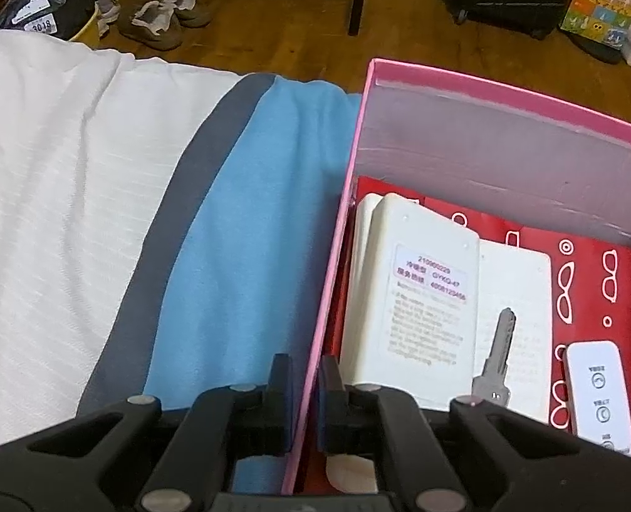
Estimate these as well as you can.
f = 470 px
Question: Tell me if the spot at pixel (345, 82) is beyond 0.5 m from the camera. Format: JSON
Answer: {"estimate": true}

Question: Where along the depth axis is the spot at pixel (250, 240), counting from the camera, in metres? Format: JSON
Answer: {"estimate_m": 0.273}

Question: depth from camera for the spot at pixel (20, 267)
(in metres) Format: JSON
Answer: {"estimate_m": 0.249}

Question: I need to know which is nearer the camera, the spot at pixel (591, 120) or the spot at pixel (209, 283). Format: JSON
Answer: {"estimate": "spot at pixel (591, 120)"}

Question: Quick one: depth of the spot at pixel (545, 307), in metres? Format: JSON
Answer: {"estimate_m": 0.229}

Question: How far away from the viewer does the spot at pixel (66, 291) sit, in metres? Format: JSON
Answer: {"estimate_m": 0.244}

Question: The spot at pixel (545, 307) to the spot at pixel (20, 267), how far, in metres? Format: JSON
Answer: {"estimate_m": 0.308}

